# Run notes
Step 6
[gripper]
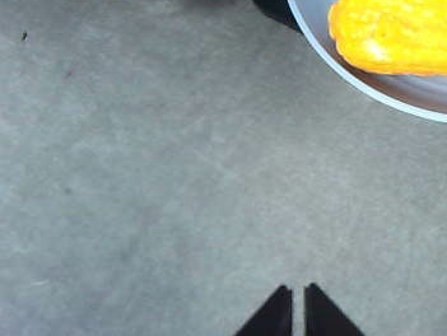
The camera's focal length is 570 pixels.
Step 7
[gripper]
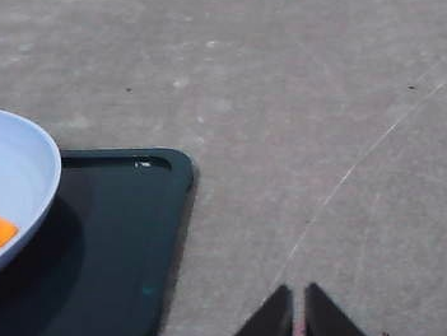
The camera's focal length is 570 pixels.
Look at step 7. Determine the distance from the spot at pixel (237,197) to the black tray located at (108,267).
3.4 in
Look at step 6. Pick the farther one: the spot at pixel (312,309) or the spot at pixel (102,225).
The spot at pixel (102,225)
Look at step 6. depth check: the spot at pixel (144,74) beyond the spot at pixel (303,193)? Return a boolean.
True
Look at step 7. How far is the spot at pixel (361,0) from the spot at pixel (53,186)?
18.6 in
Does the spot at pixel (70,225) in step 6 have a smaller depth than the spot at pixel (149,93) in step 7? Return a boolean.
True
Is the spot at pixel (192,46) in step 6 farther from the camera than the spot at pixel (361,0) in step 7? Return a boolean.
False
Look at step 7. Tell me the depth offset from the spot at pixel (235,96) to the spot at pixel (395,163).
-3.6 in
